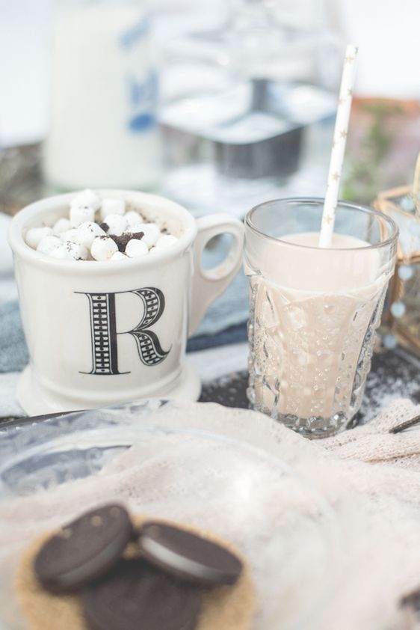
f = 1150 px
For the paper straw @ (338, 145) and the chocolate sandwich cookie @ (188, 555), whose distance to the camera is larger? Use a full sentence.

Of the two, the paper straw @ (338, 145) and the chocolate sandwich cookie @ (188, 555), the farther is the paper straw.

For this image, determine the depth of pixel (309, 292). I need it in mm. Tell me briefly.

Looking through the camera, pixel (309, 292) is about 570 mm away.

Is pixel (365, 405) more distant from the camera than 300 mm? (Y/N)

Y

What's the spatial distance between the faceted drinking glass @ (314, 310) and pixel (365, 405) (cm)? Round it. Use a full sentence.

The distance separating the faceted drinking glass @ (314, 310) and pixel (365, 405) is roughly 9 cm.

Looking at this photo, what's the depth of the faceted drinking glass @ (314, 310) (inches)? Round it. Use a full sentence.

Relative to the camera, the faceted drinking glass @ (314, 310) sits at a depth of 23 in.

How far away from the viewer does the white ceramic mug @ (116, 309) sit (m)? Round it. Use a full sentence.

The camera sees the white ceramic mug @ (116, 309) at a depth of 0.57 m.

